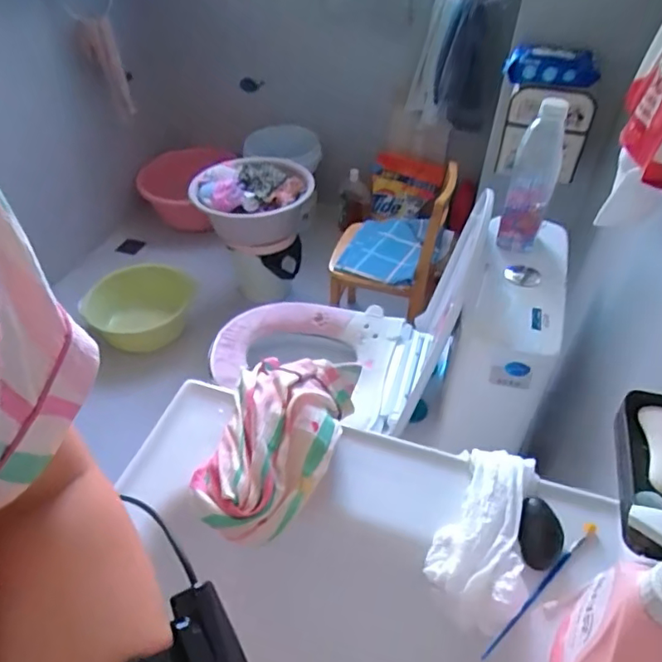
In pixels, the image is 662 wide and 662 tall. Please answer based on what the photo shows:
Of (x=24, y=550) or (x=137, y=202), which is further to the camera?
(x=137, y=202)

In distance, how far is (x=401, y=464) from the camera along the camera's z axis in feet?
1.811

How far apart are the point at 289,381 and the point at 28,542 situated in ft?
0.917

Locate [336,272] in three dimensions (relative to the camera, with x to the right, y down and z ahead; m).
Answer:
(0.016, -0.178, 1.640)

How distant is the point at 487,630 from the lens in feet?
1.449

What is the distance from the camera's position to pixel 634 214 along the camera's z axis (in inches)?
22.56

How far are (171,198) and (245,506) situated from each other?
207.3 cm

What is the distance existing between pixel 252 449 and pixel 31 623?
0.226 m

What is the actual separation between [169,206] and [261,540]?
2.137 m

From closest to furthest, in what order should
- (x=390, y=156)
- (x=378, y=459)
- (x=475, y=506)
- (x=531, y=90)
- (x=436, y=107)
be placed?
(x=475, y=506) → (x=378, y=459) → (x=531, y=90) → (x=436, y=107) → (x=390, y=156)

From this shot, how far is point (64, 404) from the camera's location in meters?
0.301

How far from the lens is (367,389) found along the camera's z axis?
1.250 metres

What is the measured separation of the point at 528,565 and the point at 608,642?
0.419 ft

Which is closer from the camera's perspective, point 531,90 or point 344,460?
point 344,460

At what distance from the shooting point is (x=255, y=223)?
1937 mm

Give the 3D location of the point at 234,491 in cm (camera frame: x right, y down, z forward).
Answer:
(-8.4, 14.0, 46.8)

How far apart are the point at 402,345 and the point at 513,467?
77.7cm

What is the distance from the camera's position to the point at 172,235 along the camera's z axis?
2.411 metres

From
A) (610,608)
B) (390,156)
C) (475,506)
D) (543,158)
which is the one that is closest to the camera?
(610,608)

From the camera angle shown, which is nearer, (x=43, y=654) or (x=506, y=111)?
(x=43, y=654)

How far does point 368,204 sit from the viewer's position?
7.497 ft

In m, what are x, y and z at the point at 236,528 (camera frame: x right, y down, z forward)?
(-0.083, 0.173, 0.470)

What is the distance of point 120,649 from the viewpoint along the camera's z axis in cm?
30.1
